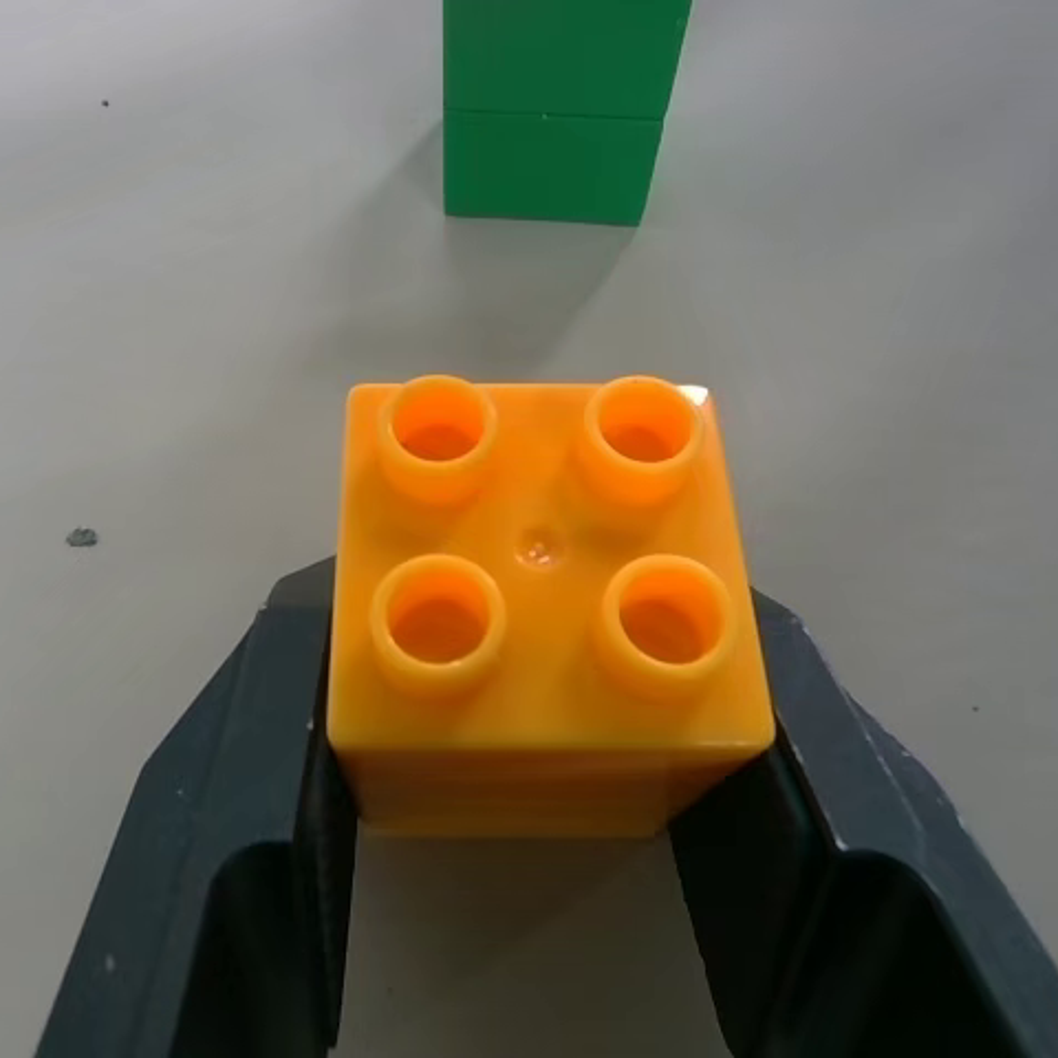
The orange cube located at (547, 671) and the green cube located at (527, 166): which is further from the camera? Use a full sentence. When the orange cube located at (547, 671) and the green cube located at (527, 166) are compared by camera distance, the farther is the green cube.
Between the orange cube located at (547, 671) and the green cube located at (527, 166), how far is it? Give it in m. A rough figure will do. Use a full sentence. The distance from the green cube located at (527, 166) to the orange cube located at (547, 671) is 0.10 metres.
